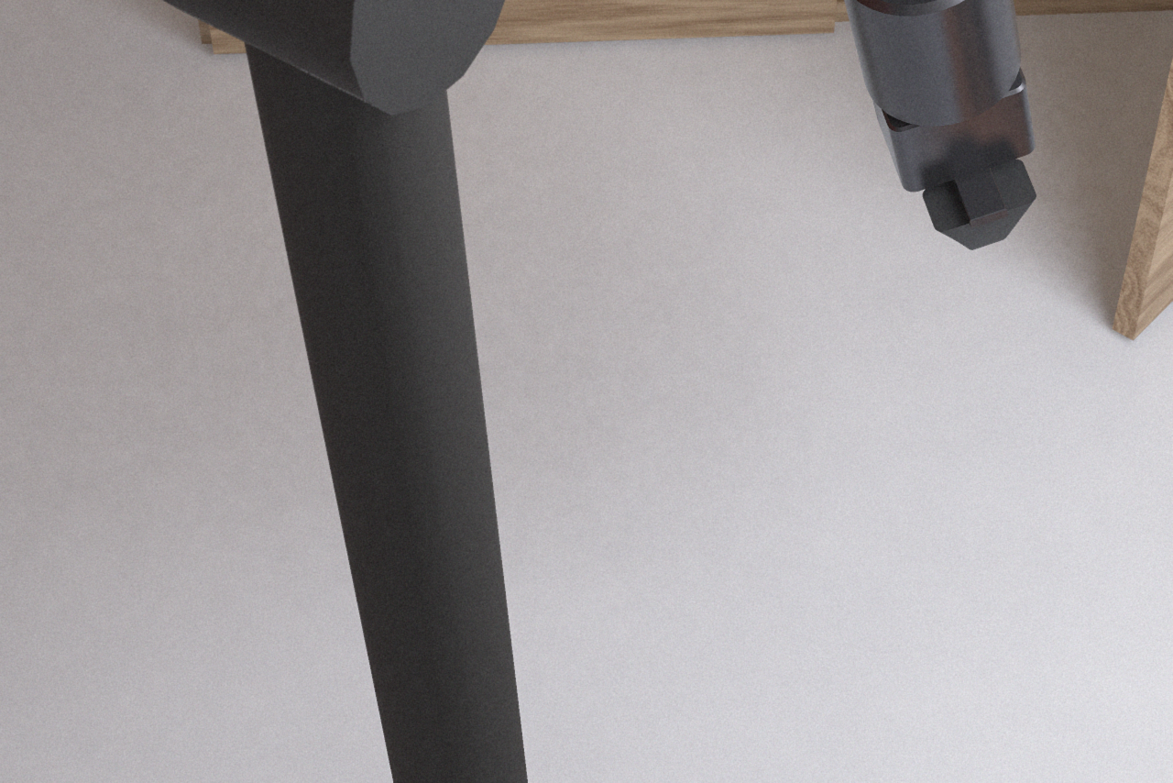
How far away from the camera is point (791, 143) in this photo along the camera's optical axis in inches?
56.77

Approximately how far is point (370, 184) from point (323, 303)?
5.0 centimetres

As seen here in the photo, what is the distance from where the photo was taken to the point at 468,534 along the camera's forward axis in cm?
70.4

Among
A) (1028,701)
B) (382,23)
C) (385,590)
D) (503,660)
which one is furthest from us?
(1028,701)

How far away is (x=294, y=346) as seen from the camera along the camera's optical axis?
132.6 centimetres

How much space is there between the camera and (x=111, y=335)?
133.3 cm

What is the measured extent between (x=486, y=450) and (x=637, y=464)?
569 millimetres

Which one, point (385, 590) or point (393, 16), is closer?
point (393, 16)

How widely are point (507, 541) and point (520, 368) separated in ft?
0.414

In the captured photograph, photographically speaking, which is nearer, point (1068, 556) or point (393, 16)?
point (393, 16)

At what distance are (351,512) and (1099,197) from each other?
0.819 metres

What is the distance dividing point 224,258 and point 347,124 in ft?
2.704

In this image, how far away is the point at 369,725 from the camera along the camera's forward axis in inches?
45.17

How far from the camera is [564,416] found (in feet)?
4.223

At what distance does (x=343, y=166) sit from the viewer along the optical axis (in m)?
0.577

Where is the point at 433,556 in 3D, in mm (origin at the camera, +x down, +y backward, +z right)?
(50, -703, -46)

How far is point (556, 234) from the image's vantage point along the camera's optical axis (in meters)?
1.388

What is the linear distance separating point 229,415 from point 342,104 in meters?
0.745

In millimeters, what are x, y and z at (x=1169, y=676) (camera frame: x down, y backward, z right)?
(142, -1164, 291)

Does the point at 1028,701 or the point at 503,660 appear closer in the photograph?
the point at 503,660

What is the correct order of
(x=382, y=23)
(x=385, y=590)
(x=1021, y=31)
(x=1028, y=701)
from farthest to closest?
(x=1021, y=31) > (x=1028, y=701) > (x=385, y=590) > (x=382, y=23)

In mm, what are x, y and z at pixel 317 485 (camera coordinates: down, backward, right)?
(51, -1254, -145)

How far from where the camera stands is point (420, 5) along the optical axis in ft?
1.759
